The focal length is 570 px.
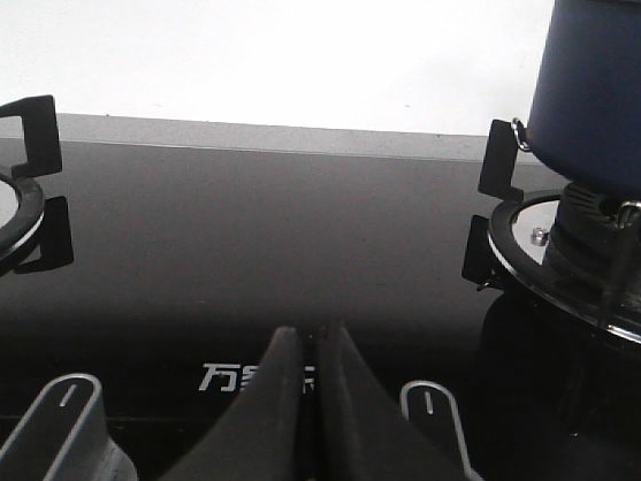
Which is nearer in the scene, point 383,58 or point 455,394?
point 455,394

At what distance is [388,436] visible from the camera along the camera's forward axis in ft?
0.253

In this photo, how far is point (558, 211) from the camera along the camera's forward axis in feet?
1.071

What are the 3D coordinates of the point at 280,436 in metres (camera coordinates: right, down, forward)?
(-0.005, 0.025, 0.076)

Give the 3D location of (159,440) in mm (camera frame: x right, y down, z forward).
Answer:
(-56, 69, 202)

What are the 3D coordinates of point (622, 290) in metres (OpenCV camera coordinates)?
(0.137, 0.022, 0.263)

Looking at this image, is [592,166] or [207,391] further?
[592,166]

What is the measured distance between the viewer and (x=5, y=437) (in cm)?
19.9

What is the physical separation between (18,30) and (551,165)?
0.464m

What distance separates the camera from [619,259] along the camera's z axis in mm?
253

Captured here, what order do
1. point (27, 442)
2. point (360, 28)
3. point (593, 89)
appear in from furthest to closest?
1. point (360, 28)
2. point (593, 89)
3. point (27, 442)

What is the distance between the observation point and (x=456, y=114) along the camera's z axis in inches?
21.59

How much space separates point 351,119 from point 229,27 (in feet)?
0.466

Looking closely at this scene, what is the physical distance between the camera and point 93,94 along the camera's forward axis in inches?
20.73

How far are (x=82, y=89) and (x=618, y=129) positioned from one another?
458 mm

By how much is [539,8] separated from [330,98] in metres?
0.203

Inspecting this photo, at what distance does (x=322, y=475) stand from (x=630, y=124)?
8.12 inches

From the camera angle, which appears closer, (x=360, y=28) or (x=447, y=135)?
(x=360, y=28)

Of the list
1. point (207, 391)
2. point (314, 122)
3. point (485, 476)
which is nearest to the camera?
point (485, 476)

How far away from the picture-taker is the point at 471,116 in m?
0.550

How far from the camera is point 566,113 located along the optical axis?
0.868 ft

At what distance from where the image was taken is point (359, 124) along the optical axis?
550mm

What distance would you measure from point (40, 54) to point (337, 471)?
0.537m
